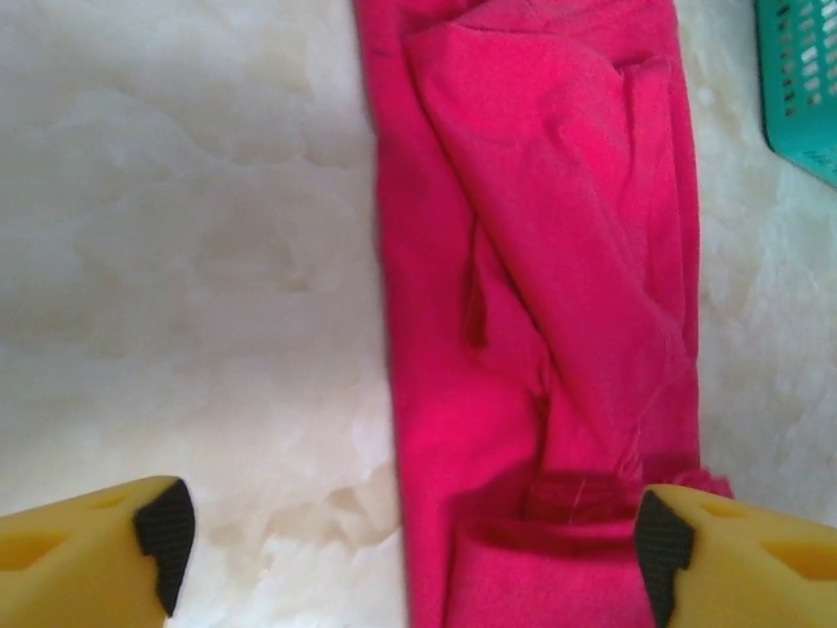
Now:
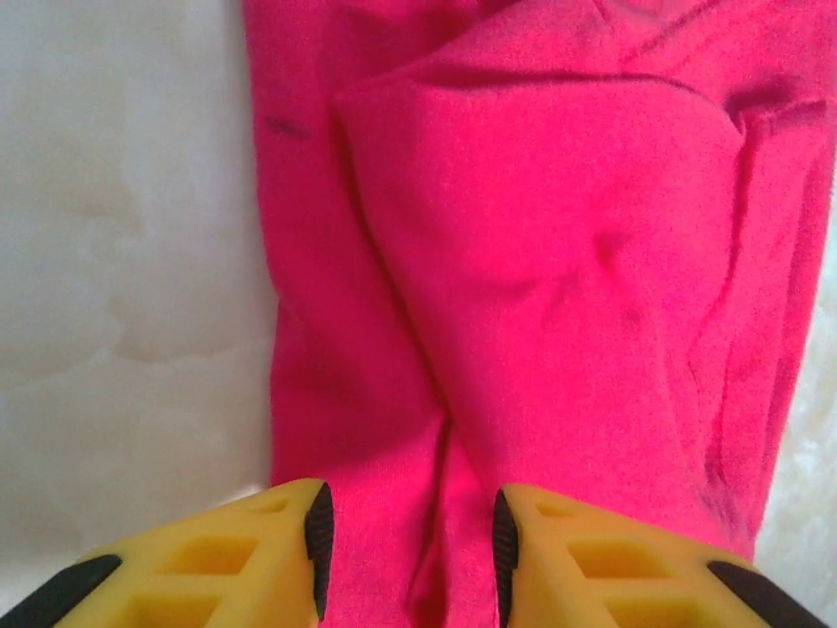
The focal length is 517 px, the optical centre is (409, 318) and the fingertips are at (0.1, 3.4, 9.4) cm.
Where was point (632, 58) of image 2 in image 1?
[549, 26]
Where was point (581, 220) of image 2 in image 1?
[534, 109]
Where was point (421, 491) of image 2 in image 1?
[464, 254]
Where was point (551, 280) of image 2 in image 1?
[522, 141]
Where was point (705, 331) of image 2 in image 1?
[624, 194]
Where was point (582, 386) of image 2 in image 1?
[549, 199]
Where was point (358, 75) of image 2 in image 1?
[411, 30]
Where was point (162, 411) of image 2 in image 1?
[325, 191]
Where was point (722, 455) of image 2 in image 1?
[657, 290]
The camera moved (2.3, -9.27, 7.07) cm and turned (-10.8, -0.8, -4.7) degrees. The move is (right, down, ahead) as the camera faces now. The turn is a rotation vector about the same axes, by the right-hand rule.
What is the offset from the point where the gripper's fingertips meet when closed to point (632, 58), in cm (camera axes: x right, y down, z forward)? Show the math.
Same point in image 1: (549, 26)
Lens distortion: small
Corrected for the turn = (549, 26) rotated by (10.8, 0.8, 4.7) degrees = (608, -106)
Shift in y = -106 - 58 = -164 px
Pixels from centre = -106 - 318 = -424 px
Depth = (focal length · move down - pixels from centre · move ahead) / shift = (517 · (-9.27) - (-424) · 7.07) / (-164) = (-4792.59 - (-2997.68)) / (-164) = -1794.91 / (-164) = 10.9 cm
Right of the camera ≈ 4.8 cm
Down from the camera ≈ -5.6 cm
Offset = (right, down, depth) - fingertips = (4.8, -5.6, 10.9) - (0.1, 3.4, 9.4) = (4.7, -9.0, 1.5) cm
Would closing now pinch that exact spot? no
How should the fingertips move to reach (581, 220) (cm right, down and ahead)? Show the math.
Same point in image 1: (534, 109)
Lens distortion: small
Corrected for the turn = (534, 109) rotated by (10.8, 0.8, 4.7) degrees = (578, -3)
Shift in y = -3 - 220 = -223 px
Pixels from centre = -3 - 318 = -321 px
Depth = (focal length · move down - pixels from centre · move ahead) / shift = (517 · (-9.27) - (-321) · 7.07) / (-223) = (-4792.59 - (-2269.47)) / (-223) = -2523.12 / (-223) = 11.3 cm
Right of the camera = (x - centre x) · depth / focal length = (581 - 409) · 11.3 / 517 = 3.8 cm
Down from the camera = (y - centre y) · depth / focal length = (220 - 318) · 11.3 / 517 = -2.1 cm
Offset = (right, down, depth) - fingertips = (3.8, -2.1, 11.3) - (0.1, 3.4, 9.4) = (3.7, -5.5, 1.9) cm
Would closing now pinch that exact spot? no
